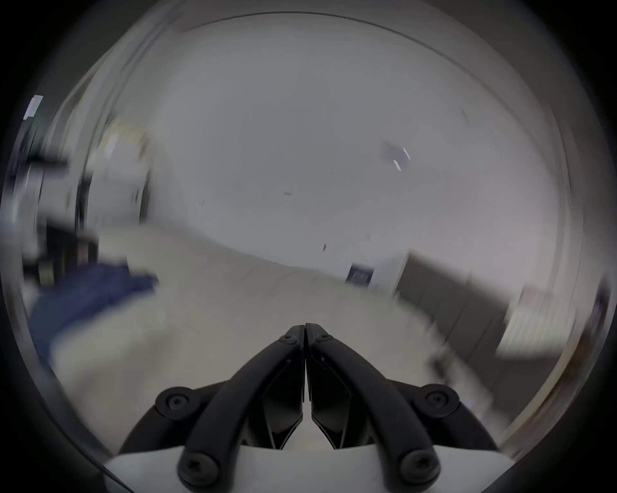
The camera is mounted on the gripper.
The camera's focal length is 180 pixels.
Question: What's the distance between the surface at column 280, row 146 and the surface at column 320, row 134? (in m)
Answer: 0.298 meters

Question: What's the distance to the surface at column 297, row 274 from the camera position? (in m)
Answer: 1.073 meters

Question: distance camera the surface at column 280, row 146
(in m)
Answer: 1.145 meters

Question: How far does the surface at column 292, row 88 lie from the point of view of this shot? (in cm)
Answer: 104.8 centimeters

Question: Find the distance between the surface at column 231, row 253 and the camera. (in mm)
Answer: 1076 millimeters

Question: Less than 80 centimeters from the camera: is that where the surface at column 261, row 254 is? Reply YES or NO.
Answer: NO

